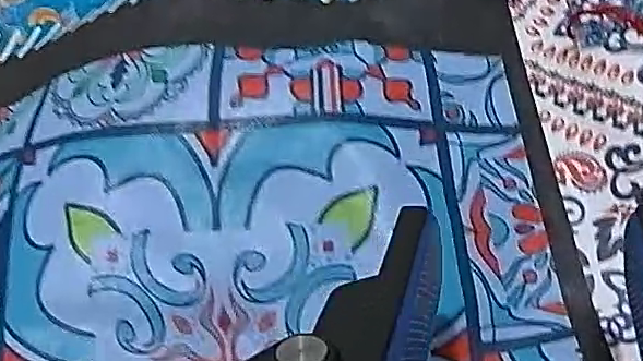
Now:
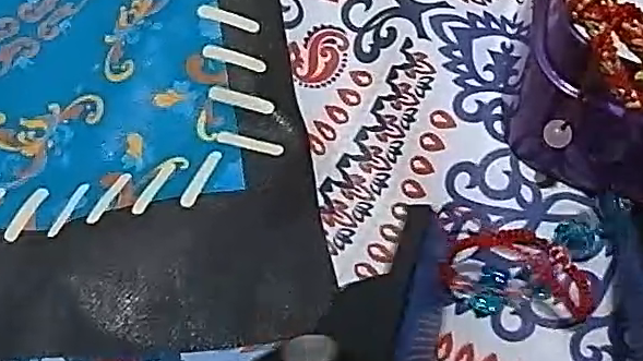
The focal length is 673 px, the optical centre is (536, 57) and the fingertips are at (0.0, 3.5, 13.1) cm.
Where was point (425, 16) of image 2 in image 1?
out of view
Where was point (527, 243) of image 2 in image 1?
[622, 11]
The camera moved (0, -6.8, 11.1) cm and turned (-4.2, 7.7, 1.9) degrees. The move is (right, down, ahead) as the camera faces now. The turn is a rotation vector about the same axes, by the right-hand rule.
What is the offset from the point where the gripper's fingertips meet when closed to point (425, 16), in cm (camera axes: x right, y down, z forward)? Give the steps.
In image 1: out of view, so can't triangulate
Estimated depth ≈ 15.1 cm
Right of the camera = (x - centre x) × depth / focal length = (425 - 536) × 15.1 / 673 = -2.5 cm
Down from the camera = (y - centre y) × depth / focal length = (16 - 57) × 15.1 / 673 = -0.9 cm
From the fingertips = (right, down, depth) - fingertips = (-2.5, -0.9, 15.1) - (0.0, 3.5, 13.1) = (-2.5, -4.4, 2.0) cm
Is that point where the fingertips would close? no
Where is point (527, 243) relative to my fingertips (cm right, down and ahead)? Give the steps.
In image 1: (622, 11)
Lens distortion: small
Without the rotation = (622, 11) rotated by (4.2, -7.7, -1.9) degrees = (529, -40)
Disparity in y = -40 - 243 = -283 px
Pixels from centre = -40 - 57 = -97 px
Depth = (focal length × move down - pixels from centre × move ahead) / disparity = (673 × (-6.8) - (-97) × 11.1) / (-283) = (-4576.4 - (-1076.7)) / (-283) = -3499.7 / (-283) = 12.4 cm
Right of the camera = (x - centre x) × depth / focal length = (527 - 536) × 12.4 / 673 = -0.2 cm
Down from the camera = (y - centre y) × depth / focal length = (243 - 57) × 12.4 / 673 = 3.4 cm
From the fingertips = (right, down, depth) - fingertips = (-0.2, 3.4, 12.4) - (0.0, 3.5, 13.1) = (-0.2, -0.1, -0.7) cm
Is that point where the fingertips would close? yes
